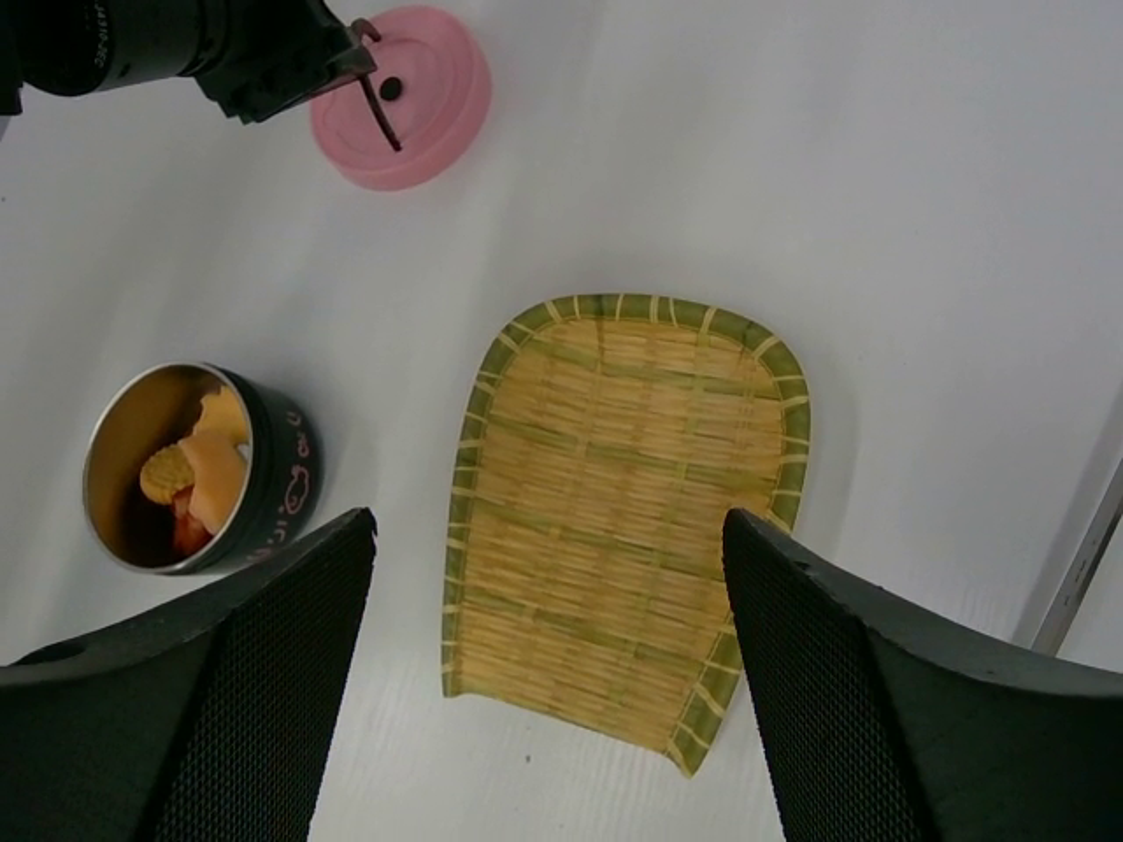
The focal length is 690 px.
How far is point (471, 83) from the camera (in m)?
0.422
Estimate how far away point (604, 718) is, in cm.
31.4
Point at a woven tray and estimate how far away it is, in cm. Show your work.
Location: (629, 416)
Edge pixels: (549, 712), (683, 302)
Size in the image = sqrt((683 - 549)^2 + (712 - 302)^2) = 431 px
Actual size: about 20.6 cm
Depth = focal length * actual size / size in the image = 690 * 20.6 / 431 = 33.0 cm
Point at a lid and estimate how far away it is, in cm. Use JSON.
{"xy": [430, 83], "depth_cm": 42.9}
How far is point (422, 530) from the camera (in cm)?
38.8
